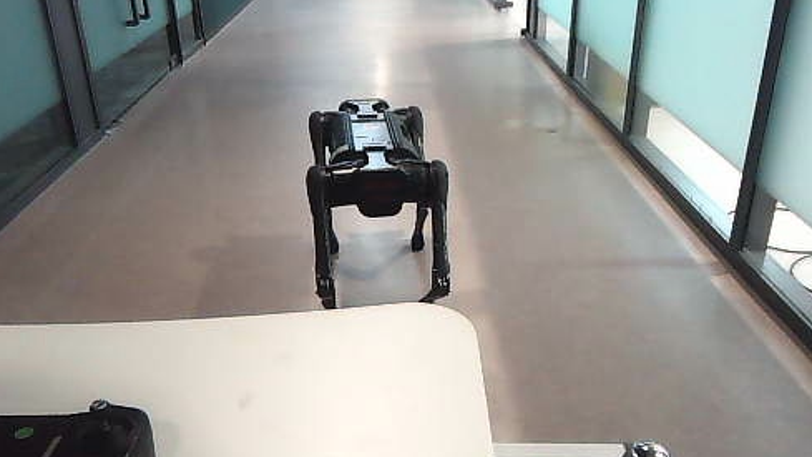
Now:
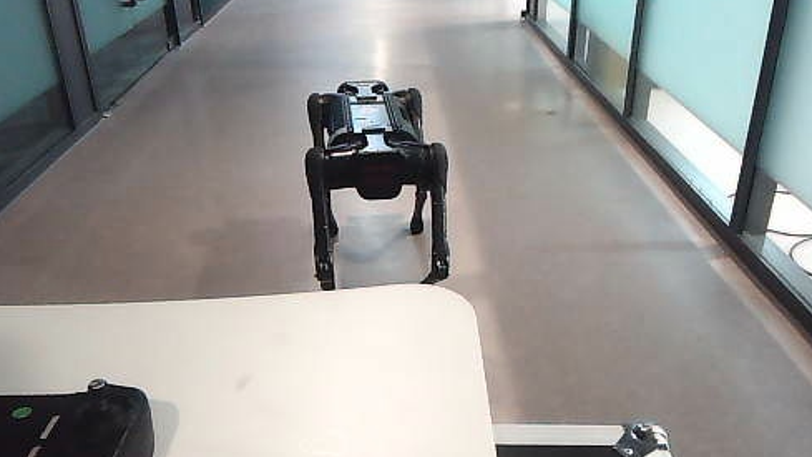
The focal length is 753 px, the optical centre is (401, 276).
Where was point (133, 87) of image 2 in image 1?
[136, 105]
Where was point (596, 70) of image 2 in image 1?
[596, 88]
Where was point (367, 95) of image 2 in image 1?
[368, 113]
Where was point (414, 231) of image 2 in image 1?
[415, 248]
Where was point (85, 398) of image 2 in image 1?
[87, 418]
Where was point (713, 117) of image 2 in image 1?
[711, 133]
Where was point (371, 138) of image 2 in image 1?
[372, 156]
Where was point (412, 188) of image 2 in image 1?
[413, 206]
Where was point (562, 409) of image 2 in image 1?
[563, 427]
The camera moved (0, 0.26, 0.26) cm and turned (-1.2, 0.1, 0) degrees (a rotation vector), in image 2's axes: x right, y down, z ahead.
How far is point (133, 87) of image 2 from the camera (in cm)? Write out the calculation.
In image 1: (136, 105)
Lens distortion: small
With the camera's turn undone = (136, 105) rotated by (1.2, -0.1, 0) degrees = (133, 88)
Disparity in y = 88 - 87 = 1 px, too small to triangulate
Depth by eye: about 367.0 cm
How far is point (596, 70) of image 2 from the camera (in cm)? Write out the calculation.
In image 1: (596, 88)
Lens distortion: small
With the camera's turn undone = (596, 88) rotated by (1.2, -0.1, 0) degrees = (596, 71)
Disparity in y = 71 - 70 = 1 px, too small to triangulate
Depth by eye: about 338.1 cm
